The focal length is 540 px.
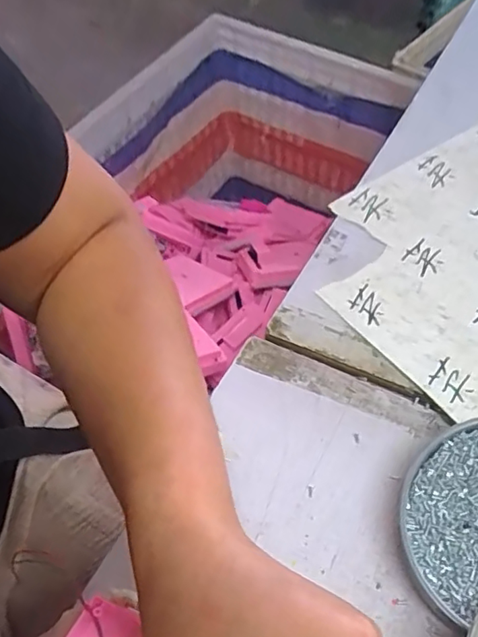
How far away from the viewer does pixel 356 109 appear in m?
1.13

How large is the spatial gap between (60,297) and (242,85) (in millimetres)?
1031

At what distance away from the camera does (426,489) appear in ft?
0.95

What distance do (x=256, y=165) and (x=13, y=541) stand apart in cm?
109.3

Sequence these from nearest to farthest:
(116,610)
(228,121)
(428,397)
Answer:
(116,610) < (428,397) < (228,121)

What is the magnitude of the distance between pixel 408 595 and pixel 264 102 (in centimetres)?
111.2

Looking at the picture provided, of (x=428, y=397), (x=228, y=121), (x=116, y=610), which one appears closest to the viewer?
(x=116, y=610)

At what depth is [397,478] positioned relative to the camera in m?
0.31

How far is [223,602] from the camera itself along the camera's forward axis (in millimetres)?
158

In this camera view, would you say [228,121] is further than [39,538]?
Yes

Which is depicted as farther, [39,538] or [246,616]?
[39,538]

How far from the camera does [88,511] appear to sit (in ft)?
1.19

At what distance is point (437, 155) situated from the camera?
0.50m

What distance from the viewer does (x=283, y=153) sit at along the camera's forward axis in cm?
128.3

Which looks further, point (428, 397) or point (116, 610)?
point (428, 397)

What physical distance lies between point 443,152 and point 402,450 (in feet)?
0.92

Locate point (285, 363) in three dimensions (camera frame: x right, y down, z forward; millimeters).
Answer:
(32, 36, 372)

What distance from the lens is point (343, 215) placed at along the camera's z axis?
46.0cm

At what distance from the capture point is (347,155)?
1194 millimetres

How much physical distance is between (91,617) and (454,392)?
0.25 metres

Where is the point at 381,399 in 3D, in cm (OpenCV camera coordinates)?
(9.4, 5.6, 34.9)

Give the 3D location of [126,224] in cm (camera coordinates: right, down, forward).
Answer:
(-5.9, -4.2, 32.8)

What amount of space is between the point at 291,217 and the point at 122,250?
0.89 metres
